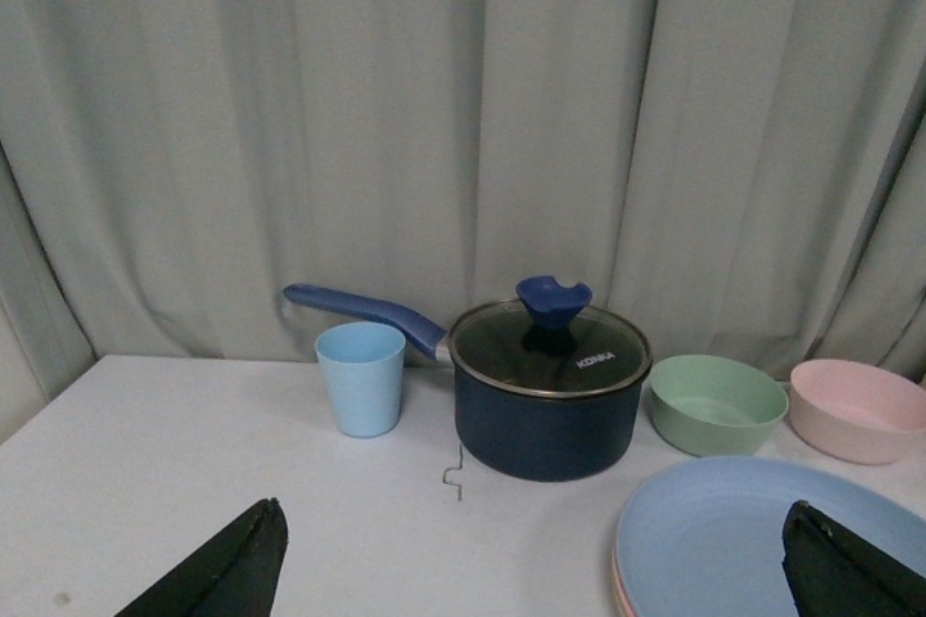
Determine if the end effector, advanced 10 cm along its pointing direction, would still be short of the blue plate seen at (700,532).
yes
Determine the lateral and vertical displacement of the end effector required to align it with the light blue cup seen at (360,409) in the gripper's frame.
3.9 in to the left, 8.6 in down
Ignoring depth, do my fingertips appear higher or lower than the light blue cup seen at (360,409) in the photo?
lower
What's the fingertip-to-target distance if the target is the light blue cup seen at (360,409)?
17.2 in
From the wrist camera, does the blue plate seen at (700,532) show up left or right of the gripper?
right
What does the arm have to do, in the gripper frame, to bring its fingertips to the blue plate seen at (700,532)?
6.3 in to the right, 9.8 in down, 9.7 in forward
